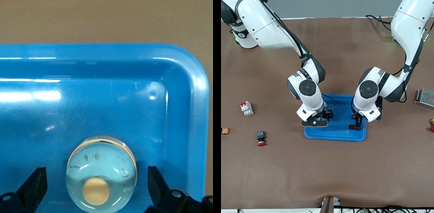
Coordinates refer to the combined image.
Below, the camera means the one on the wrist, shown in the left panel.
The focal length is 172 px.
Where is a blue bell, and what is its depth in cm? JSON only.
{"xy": [100, 174], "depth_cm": 12.6}
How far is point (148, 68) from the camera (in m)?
0.14
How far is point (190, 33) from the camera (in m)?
0.16
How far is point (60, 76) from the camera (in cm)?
16.3
